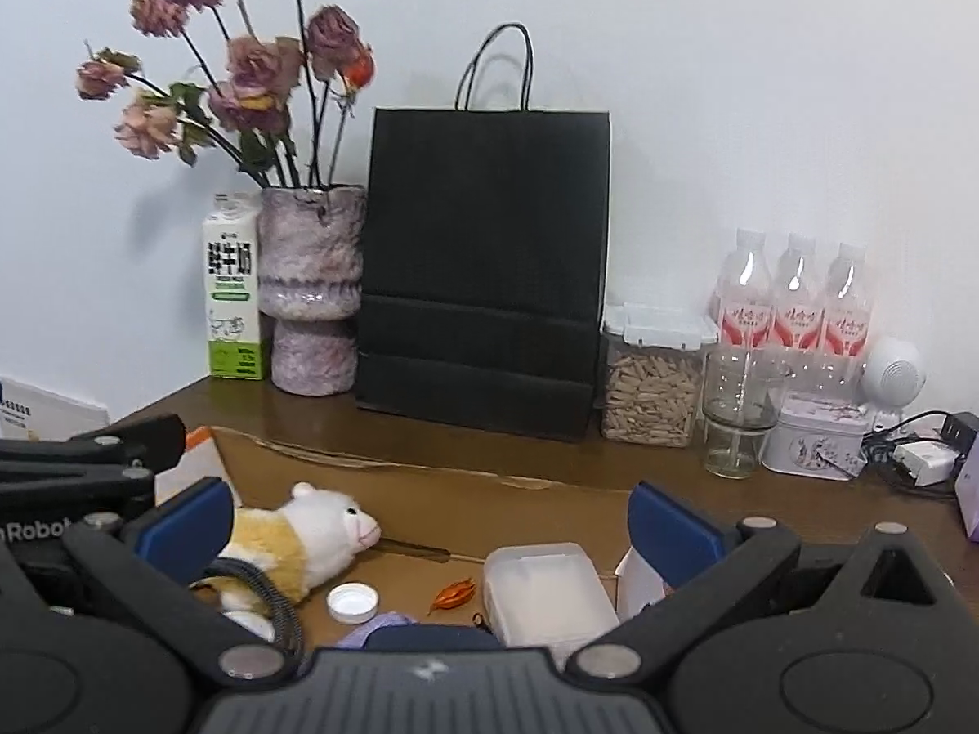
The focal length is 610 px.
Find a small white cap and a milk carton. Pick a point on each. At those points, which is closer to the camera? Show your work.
Small white cap: at (351, 602), depth: about 34.3 cm
Milk carton: at (229, 230), depth: about 70.7 cm
Depths: 34.3 < 70.7
Closer: small white cap
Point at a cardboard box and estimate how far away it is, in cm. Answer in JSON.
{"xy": [442, 518], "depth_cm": 40.3}
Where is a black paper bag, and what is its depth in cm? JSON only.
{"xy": [488, 208], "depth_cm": 59.2}
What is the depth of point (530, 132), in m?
0.559
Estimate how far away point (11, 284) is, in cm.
102.8
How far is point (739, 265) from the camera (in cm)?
59.4
